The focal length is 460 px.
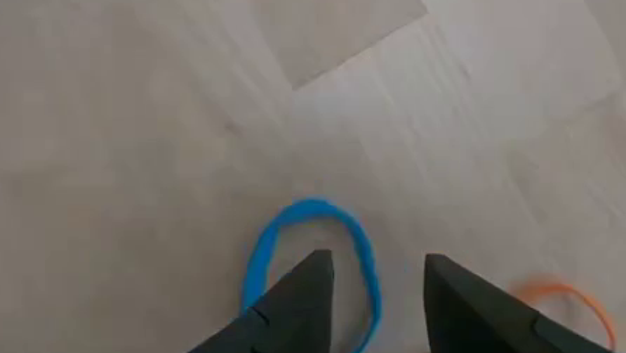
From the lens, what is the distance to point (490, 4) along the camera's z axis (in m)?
0.141

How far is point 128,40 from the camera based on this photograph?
0.144 meters

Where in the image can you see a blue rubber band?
(372, 289)

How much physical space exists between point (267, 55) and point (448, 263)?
0.084 m

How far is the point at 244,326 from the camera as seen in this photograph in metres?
0.068

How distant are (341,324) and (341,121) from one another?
0.064m

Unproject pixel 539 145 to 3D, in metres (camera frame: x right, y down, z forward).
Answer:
(0.073, -0.010, 0.142)

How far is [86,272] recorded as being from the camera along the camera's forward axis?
0.146 m

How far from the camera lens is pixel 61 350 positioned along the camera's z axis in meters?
0.147

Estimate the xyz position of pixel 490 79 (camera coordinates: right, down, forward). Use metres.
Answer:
(0.056, -0.031, 0.142)

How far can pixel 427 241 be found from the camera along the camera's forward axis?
14.3 cm

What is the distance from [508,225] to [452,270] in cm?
6.1

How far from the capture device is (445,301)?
0.086 metres

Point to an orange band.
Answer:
[562, 304]

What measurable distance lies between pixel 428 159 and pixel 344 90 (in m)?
0.034

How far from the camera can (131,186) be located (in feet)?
0.476
